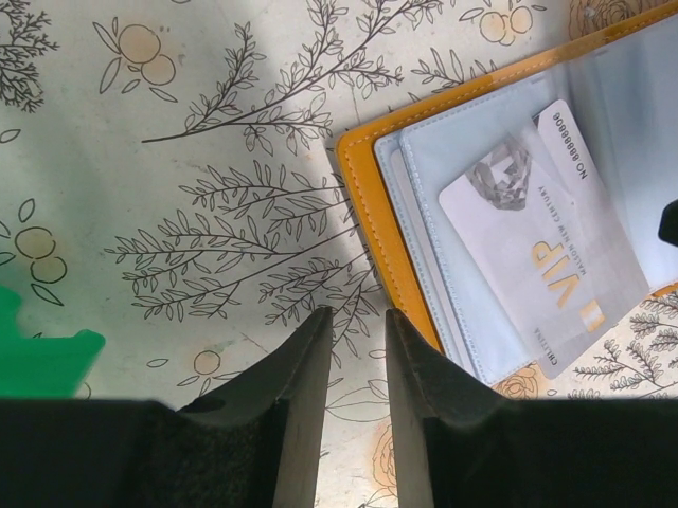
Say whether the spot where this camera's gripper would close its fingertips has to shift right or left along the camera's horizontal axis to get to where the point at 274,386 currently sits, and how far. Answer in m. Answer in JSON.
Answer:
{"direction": "left", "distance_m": 0.018}

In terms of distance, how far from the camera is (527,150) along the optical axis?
0.142 meters

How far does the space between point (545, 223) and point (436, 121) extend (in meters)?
0.052

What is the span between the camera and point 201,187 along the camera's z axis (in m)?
0.135

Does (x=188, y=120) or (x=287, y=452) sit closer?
(x=287, y=452)

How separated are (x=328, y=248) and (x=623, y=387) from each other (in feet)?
0.475

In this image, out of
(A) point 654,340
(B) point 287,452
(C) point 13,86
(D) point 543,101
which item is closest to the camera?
(B) point 287,452

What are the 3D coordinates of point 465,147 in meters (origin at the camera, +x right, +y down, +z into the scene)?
(0.039, -0.033, 0.137)

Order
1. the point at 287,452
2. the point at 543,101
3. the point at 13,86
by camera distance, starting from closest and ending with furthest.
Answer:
the point at 287,452
the point at 13,86
the point at 543,101

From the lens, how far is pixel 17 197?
0.125m

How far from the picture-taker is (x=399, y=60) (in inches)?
5.45

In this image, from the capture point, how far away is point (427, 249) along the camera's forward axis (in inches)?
5.65

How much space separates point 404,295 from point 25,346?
0.328ft

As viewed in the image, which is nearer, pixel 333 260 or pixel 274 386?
pixel 274 386

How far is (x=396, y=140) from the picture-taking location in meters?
0.135

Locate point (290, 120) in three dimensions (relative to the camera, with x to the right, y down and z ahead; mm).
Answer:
(-14, -39, 136)

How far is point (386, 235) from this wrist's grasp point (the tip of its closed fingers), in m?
0.028

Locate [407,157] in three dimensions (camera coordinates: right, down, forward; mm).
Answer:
(21, -29, 135)

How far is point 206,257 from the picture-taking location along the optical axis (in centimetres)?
13.9

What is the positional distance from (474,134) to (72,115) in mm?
112

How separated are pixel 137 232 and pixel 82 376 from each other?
0.043 m

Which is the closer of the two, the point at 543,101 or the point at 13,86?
the point at 13,86

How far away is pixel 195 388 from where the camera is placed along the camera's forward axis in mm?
147

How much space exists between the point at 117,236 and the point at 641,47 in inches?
6.95

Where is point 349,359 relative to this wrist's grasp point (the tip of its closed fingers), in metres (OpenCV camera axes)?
(-0.003, 0.016, 0.008)

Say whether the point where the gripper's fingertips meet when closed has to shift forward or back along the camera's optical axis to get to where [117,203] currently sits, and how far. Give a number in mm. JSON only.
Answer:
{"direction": "back", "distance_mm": 18}

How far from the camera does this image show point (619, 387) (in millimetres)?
187
